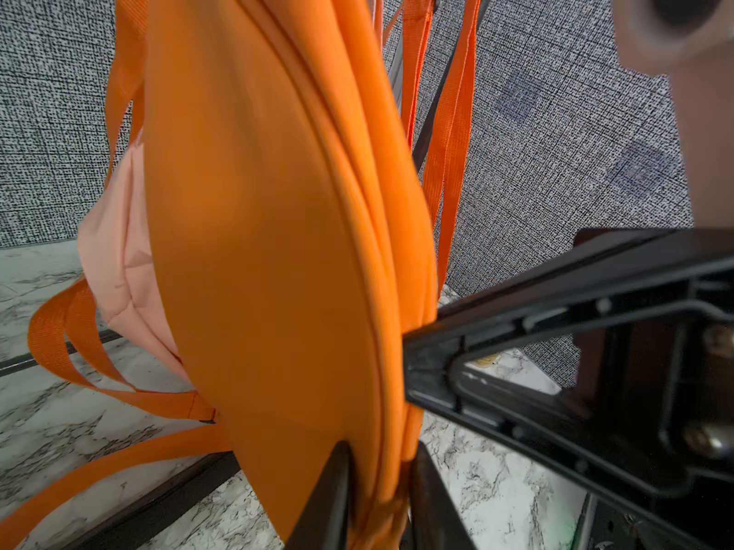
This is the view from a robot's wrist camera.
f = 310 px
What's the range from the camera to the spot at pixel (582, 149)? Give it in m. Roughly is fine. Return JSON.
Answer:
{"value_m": 0.51}
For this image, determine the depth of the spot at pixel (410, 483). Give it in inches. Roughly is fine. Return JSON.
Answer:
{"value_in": 3}
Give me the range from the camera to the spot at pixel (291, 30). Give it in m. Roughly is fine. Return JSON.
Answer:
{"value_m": 0.06}
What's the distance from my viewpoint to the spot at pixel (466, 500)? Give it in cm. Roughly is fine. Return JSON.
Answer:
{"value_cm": 36}
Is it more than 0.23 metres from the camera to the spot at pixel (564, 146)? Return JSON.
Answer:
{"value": true}
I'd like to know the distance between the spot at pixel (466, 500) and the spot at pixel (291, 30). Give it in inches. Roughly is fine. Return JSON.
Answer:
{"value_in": 17}
